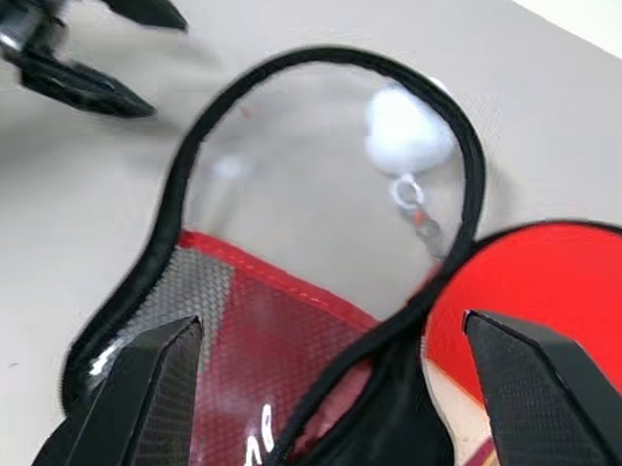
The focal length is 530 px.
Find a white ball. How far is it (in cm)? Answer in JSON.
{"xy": [411, 139], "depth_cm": 32.2}
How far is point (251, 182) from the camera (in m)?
0.34
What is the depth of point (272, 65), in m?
0.33
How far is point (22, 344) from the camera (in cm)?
27.4
